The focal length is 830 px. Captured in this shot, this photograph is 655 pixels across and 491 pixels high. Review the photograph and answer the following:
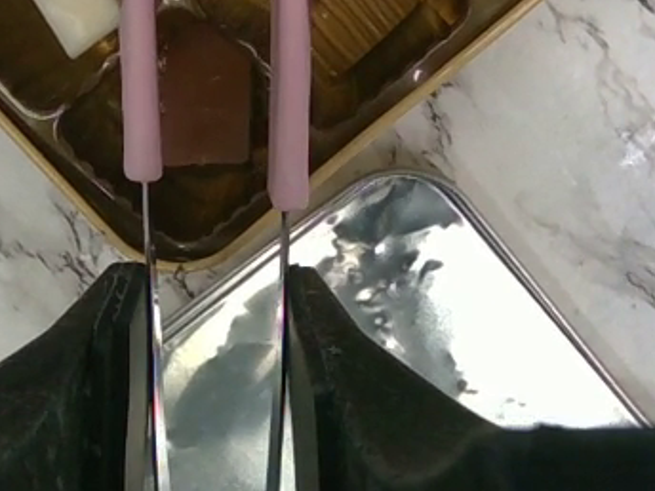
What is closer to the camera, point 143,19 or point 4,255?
point 143,19

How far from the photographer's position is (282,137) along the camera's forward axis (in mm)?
127

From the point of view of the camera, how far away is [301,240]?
0.232 m

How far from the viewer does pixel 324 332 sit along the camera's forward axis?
10.9 centimetres

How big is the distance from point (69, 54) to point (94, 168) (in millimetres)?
26

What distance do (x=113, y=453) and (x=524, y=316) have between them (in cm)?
15.8

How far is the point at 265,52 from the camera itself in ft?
0.621

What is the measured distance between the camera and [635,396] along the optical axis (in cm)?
24.3

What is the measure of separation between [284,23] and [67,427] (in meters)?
0.069

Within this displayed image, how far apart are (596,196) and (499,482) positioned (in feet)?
0.666

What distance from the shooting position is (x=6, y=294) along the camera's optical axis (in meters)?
0.244

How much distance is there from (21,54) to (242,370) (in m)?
0.114

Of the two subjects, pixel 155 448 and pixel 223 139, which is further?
pixel 155 448

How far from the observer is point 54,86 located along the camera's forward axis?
0.582ft

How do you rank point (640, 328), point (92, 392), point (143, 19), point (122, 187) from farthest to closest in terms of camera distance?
point (640, 328), point (122, 187), point (143, 19), point (92, 392)

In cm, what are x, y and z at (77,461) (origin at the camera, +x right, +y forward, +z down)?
(-2.5, 8.1, 2.1)

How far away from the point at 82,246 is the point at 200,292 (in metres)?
0.037

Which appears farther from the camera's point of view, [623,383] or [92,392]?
[623,383]

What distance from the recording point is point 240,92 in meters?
0.190

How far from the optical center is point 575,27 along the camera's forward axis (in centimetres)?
21.2

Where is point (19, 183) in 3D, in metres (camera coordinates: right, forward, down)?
(-0.090, 0.233, -0.018)

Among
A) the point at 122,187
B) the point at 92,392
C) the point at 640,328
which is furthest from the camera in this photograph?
the point at 640,328

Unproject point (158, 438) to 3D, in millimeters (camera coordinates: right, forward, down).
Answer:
(-52, 251, 58)
